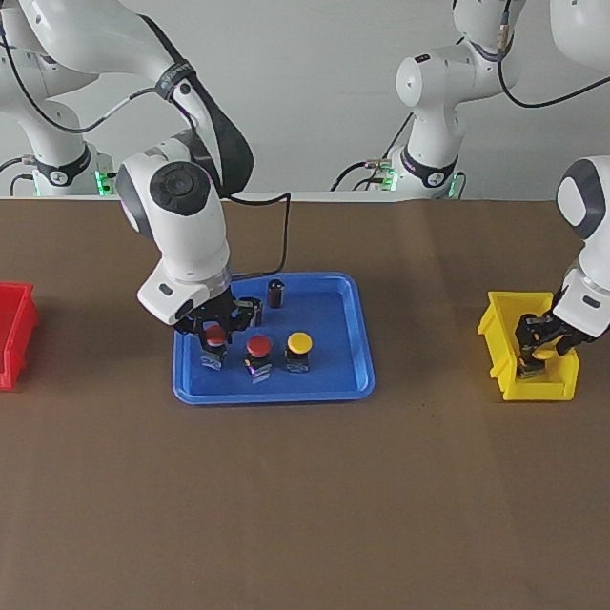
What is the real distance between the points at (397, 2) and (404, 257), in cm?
80.2
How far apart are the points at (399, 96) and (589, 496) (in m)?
0.770
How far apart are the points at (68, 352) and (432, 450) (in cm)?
63.0
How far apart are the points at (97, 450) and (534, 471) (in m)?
0.680
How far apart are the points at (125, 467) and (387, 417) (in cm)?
42.8
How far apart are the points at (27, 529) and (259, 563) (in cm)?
33.8
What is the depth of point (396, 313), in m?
1.082
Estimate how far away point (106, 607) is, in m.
0.787
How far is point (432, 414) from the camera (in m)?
0.966
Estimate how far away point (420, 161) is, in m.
1.291
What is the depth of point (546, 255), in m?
1.168
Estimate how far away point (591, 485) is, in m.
0.897
